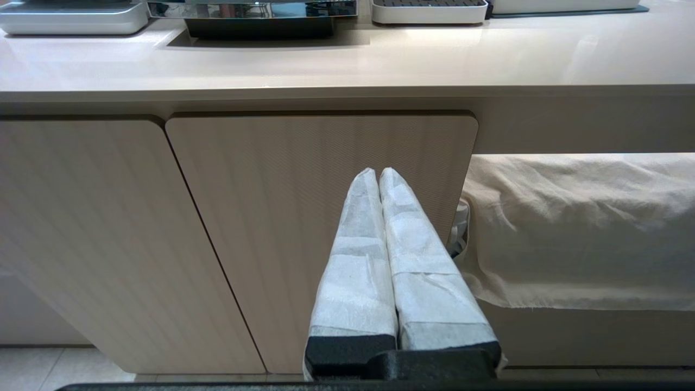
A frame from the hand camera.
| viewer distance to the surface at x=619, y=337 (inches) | 35 |
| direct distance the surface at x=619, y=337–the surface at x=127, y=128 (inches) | 46 |
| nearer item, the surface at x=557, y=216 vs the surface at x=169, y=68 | surface at x=169, y=68 |
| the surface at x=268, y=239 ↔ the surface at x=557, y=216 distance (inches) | 24 |
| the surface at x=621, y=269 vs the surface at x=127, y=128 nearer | surface at x=127, y=128 |
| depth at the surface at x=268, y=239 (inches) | 24 |
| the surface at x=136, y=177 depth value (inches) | 20 |
